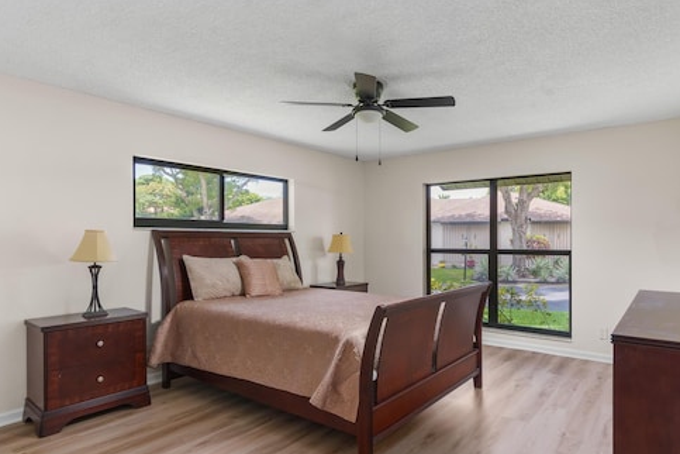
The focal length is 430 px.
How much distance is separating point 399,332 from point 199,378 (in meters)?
1.87

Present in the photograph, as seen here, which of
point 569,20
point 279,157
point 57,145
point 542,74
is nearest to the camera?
point 569,20

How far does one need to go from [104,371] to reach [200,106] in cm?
221

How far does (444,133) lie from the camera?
4492 mm

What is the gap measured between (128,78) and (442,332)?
2.86 metres

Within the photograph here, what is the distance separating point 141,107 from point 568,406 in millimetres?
4255

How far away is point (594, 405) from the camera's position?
3048mm

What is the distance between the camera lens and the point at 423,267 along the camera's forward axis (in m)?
5.57

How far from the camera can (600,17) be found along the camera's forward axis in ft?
6.98

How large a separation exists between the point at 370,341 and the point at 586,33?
6.78ft

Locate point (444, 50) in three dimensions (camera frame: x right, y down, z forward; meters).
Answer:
(0.63, -1.05, 2.56)

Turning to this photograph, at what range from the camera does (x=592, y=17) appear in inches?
83.9

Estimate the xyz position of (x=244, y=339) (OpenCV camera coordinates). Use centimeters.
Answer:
(-67, 80, 309)

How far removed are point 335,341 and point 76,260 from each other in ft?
6.52

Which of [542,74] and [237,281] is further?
[237,281]

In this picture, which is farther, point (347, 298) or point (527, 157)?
point (527, 157)

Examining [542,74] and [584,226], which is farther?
[584,226]

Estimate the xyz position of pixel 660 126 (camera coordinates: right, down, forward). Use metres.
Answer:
(3.03, -0.95, 3.83)

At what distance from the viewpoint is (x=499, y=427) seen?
277 cm

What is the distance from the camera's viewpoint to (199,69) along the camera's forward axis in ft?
9.90

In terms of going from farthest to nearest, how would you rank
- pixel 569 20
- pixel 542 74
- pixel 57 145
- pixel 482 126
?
pixel 482 126 → pixel 57 145 → pixel 542 74 → pixel 569 20

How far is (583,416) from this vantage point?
2870mm

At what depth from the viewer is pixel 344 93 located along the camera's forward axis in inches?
133
